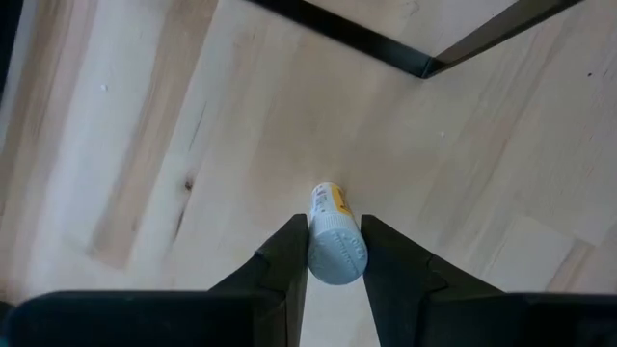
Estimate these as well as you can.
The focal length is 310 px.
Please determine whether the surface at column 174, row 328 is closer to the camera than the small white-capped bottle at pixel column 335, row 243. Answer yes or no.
Yes.
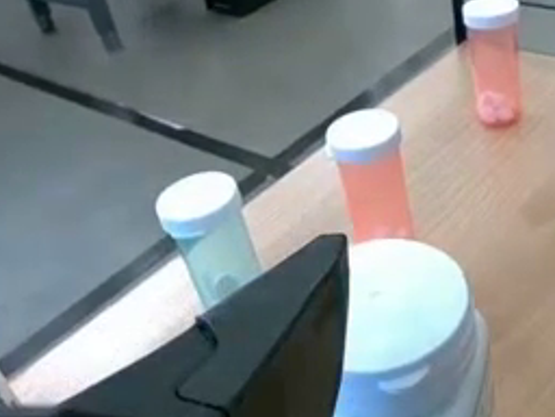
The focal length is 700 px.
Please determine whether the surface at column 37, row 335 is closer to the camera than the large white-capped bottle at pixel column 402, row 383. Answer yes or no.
No.
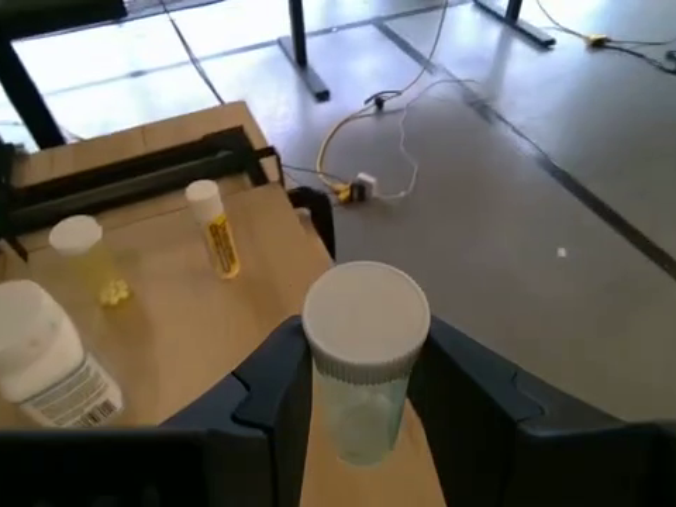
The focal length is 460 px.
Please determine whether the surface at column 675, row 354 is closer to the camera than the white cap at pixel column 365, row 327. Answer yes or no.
No.
